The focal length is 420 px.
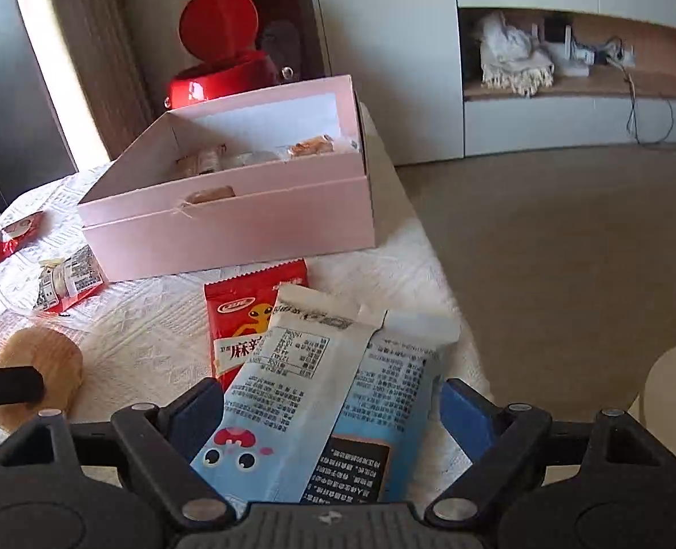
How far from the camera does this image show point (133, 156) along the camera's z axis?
13.11 inches

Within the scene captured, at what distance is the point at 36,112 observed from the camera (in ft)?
2.494

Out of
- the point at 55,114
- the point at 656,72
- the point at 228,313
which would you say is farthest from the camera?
the point at 656,72

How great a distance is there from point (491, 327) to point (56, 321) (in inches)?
34.40

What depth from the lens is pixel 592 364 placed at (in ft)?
2.650

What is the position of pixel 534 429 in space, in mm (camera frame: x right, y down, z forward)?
(42, 33, 80)

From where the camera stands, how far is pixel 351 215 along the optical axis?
255mm

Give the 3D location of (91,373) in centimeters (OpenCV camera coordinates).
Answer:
(-15.2, 6.1, 22.7)

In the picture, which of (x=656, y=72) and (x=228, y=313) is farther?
(x=656, y=72)

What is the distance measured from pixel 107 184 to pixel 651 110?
76.65 inches

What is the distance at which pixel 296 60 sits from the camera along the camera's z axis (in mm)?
1365

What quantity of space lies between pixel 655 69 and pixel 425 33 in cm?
136.9

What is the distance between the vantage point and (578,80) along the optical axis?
140.4 cm

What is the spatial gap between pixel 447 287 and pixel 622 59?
2058 mm

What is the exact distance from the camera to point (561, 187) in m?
1.307

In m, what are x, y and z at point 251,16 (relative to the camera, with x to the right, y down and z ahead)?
(-0.201, -0.612, 0.863)

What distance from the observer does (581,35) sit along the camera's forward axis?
145.2 cm

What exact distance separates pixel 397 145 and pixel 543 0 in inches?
30.38

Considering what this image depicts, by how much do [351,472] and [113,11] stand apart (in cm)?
115.3

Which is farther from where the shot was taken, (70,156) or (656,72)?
(656,72)

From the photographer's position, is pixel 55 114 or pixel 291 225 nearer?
pixel 291 225

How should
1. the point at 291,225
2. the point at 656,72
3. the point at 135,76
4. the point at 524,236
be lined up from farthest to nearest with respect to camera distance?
the point at 656,72 > the point at 524,236 > the point at 135,76 > the point at 291,225

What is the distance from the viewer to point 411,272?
0.252 meters
